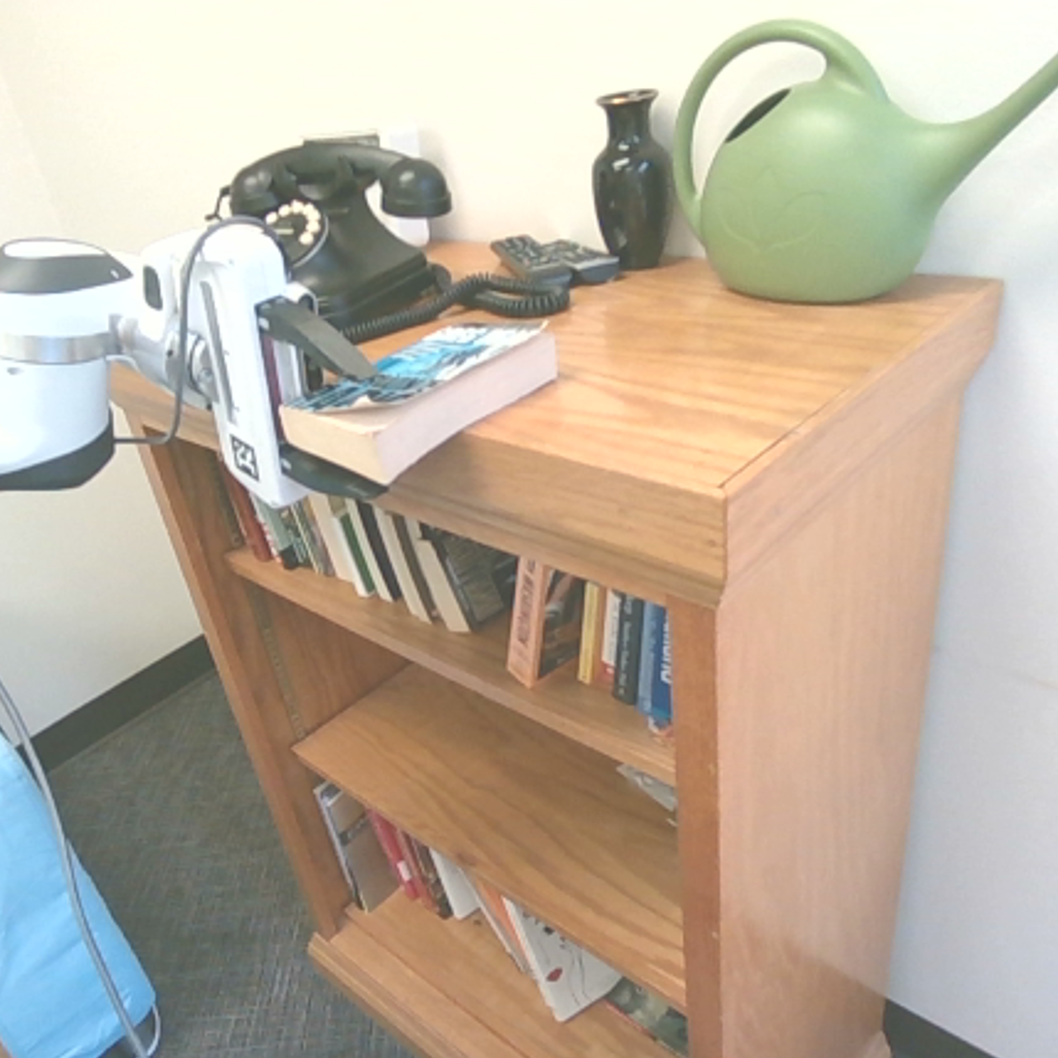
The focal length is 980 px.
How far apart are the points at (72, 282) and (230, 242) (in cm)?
13.4
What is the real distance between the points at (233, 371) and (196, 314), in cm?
4.5
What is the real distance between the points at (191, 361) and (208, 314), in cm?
4.0
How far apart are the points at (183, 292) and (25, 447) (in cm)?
16.7
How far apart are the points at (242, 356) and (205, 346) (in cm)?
4.7
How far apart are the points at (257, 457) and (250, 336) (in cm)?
10.2
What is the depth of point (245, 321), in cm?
64.2
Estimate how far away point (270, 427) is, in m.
0.694
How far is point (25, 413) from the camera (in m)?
0.701
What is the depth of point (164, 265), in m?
0.661
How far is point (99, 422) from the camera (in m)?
0.741
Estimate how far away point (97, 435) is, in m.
0.742
